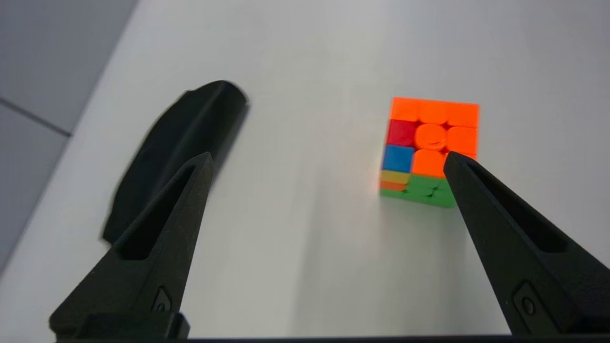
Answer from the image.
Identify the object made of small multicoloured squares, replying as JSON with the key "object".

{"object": "puzzle cube"}

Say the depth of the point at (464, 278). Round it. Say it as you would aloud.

twenty-one centimetres

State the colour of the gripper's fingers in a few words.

Black or dark grey

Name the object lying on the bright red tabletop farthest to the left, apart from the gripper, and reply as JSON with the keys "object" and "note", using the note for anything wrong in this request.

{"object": "dark, rounded item, possibly a pouch or case", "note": "The tabletop is white or pale grey, not bright red."}

